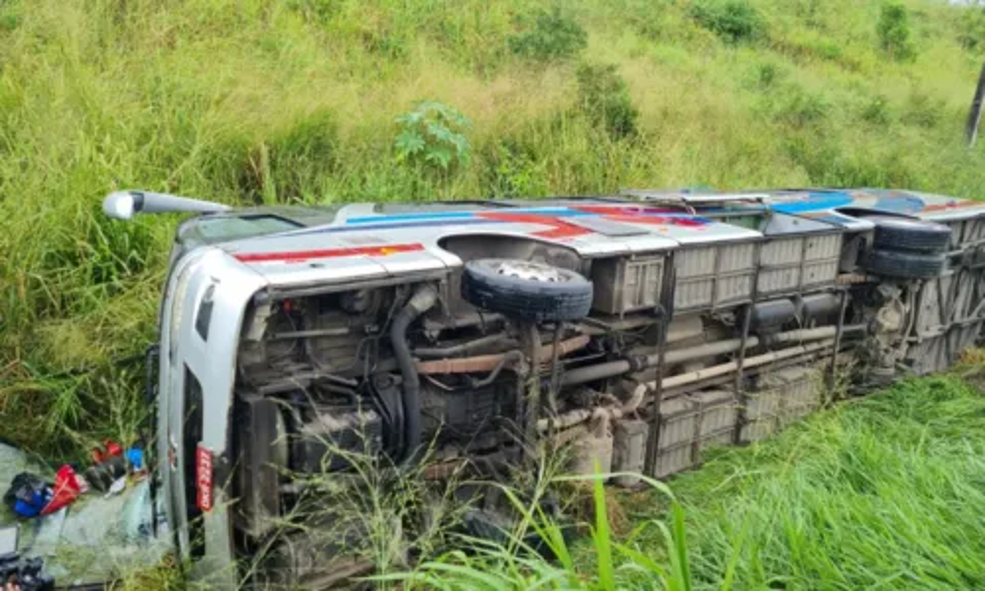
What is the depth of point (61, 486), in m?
3.67
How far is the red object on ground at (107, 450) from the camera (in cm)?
401.6
